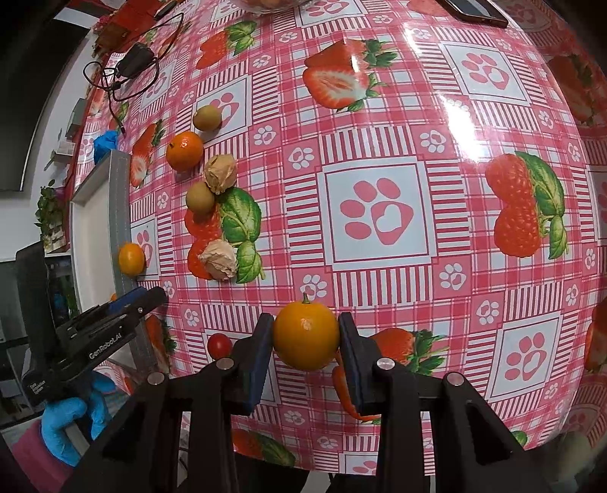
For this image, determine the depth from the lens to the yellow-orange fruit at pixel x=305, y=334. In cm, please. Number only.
10.3
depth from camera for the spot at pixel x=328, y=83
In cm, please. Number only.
15.1
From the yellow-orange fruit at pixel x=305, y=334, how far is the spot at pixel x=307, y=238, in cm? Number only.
7.8
